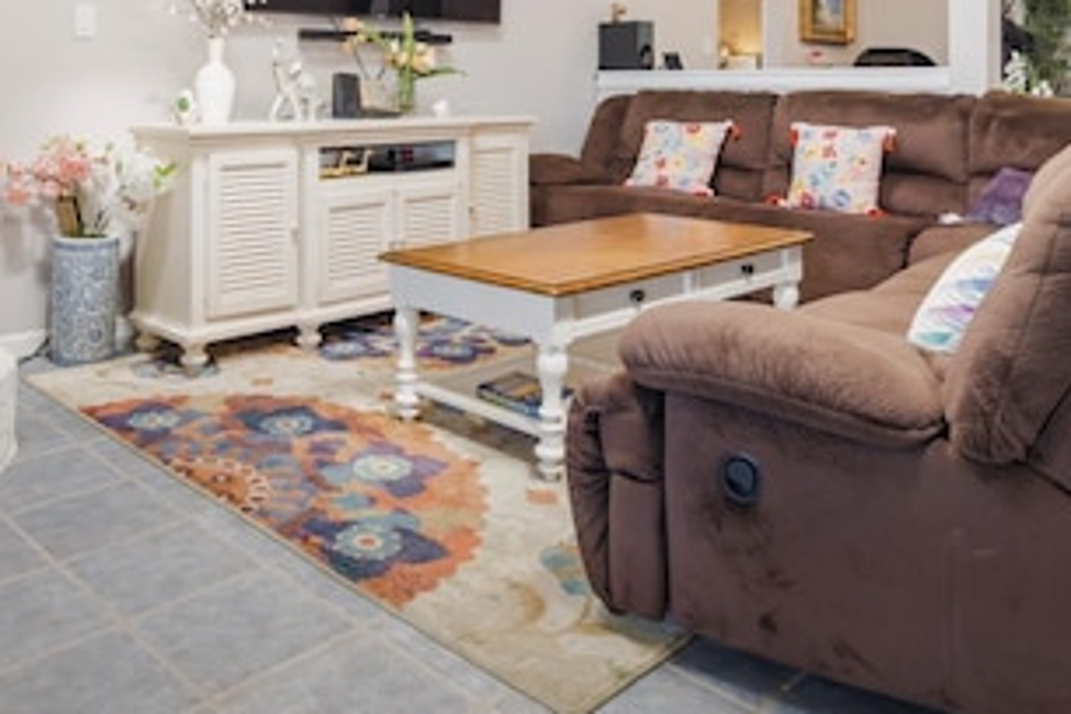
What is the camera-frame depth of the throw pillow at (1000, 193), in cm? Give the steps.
Edge pixels: (1010, 167), (990, 226)
Actual span parallel to the image plane ~ 22.1 cm
Apparent span = sqrt((1010 - 990)**2 + (226 - 167)**2) = 62 px
Focal length ~ 1070 px
Distance = focal length * actual span / apparent span = 1070 * 22.1 / 62 = 381.4 cm
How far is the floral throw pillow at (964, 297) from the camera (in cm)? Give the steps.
Edge pixels: (1007, 225), (933, 354)
Actual span parallel to the image plane ~ 24.7 cm
Apparent span = sqrt((1007 - 933)**2 + (354 - 225)**2) = 149 px
Distance = focal length * actual span / apparent span = 1070 * 24.7 / 149 = 177.4 cm
